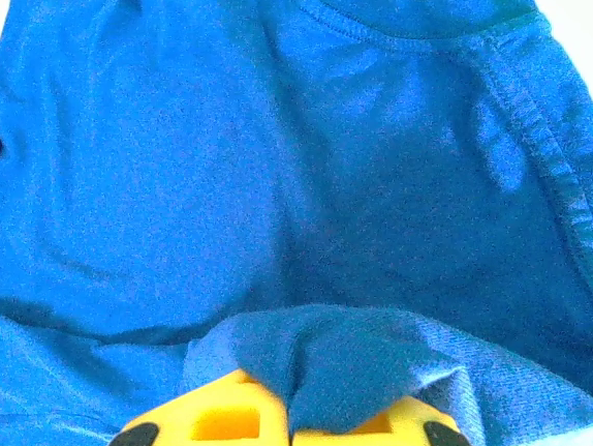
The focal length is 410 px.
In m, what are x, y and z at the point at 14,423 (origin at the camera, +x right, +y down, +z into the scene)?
(-0.219, 0.156, 0.305)

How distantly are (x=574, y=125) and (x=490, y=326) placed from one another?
85 mm

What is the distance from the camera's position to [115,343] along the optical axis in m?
0.263

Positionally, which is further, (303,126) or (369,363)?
(303,126)

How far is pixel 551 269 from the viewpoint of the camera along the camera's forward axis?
0.515 feet

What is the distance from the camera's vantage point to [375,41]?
0.200 metres

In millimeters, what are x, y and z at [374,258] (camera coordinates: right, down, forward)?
(36, 16, 190)

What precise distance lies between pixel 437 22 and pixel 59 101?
0.274 metres

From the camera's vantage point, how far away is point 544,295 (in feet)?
0.516

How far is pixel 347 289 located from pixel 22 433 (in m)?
0.288

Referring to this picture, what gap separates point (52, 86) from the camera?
1.010 ft

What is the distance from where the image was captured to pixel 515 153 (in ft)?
0.549

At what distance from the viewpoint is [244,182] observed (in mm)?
224

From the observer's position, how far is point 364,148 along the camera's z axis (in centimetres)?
19.6

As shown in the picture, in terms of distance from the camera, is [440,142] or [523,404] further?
[440,142]

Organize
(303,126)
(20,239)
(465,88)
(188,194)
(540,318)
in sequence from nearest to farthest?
1. (540,318)
2. (465,88)
3. (303,126)
4. (188,194)
5. (20,239)

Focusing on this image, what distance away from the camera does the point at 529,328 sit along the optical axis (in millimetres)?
160

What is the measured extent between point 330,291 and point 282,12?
0.152 meters

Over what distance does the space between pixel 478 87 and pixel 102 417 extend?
29.1 cm

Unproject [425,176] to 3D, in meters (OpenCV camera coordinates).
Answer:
(0.057, -0.021, 0.182)

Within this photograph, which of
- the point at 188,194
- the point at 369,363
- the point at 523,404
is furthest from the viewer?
the point at 188,194

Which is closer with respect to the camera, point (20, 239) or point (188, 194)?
point (188, 194)

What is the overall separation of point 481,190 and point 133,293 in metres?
0.209
